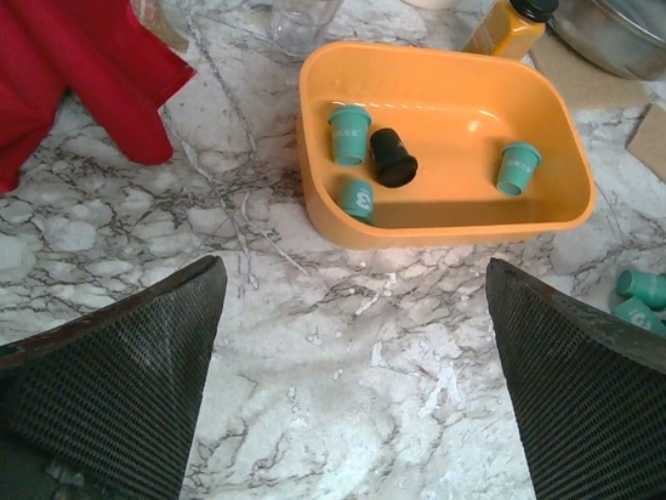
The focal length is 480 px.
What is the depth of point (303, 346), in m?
0.329
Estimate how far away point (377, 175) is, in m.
0.381
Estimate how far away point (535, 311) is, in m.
0.105
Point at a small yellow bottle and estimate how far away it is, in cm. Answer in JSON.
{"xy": [508, 32], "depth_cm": 42.4}
